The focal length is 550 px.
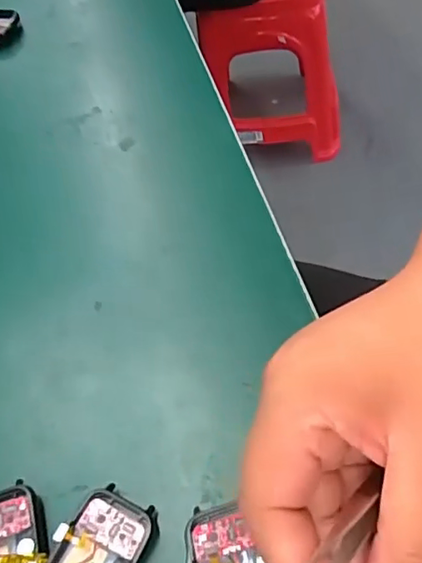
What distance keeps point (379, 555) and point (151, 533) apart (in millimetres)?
123

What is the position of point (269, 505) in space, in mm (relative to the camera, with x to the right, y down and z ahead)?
(18, 68, 175)

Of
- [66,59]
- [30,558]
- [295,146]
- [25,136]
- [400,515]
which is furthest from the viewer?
[295,146]

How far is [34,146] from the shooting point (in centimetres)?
42.2

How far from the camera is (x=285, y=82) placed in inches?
61.50

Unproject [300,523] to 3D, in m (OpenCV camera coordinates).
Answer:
(0.028, 0.074, 0.176)

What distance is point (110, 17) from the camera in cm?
50.3

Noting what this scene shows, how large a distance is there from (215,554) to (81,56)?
0.40 m

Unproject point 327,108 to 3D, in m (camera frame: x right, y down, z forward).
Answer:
(0.274, -0.407, 1.250)

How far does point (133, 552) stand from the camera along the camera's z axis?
0.26m

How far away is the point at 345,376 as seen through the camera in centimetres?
17.7

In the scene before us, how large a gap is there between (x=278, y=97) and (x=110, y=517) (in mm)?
1459

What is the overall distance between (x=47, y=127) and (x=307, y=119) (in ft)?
3.05

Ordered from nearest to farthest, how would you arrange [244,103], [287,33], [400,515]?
[400,515] → [287,33] → [244,103]

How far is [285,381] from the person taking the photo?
0.605ft

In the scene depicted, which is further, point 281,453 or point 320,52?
point 320,52

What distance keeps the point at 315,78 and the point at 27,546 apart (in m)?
1.13

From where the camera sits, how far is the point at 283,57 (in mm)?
1504

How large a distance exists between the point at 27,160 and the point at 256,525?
329 millimetres

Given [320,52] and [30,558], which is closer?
[30,558]

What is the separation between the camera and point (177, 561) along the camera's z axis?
26.5 cm

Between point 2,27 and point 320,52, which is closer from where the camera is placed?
point 2,27

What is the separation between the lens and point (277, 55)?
1.50 meters
